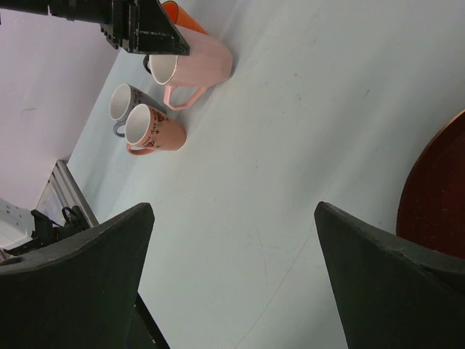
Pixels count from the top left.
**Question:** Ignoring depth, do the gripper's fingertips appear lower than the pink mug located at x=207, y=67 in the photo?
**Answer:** yes

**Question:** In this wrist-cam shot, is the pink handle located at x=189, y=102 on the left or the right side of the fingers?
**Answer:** left

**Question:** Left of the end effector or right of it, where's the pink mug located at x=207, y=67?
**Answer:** left

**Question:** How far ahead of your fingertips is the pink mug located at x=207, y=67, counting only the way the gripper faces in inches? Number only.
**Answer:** 12.5

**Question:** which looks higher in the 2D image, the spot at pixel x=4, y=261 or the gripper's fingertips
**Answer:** the gripper's fingertips

